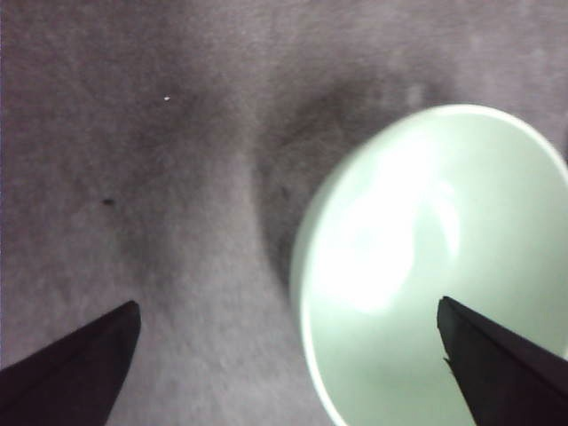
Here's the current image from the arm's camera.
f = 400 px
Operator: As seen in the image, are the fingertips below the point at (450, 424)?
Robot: No.
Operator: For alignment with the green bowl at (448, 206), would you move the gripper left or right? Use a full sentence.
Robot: With the gripper as reference, the green bowl sits to the right.
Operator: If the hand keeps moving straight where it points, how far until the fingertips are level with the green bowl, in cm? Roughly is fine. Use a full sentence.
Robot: The axial distance from the jaws to the green bowl is 9 centimetres.
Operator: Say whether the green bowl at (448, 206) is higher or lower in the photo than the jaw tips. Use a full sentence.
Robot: In the photo, the green bowl at (448, 206) appears higher than the jaw tips.
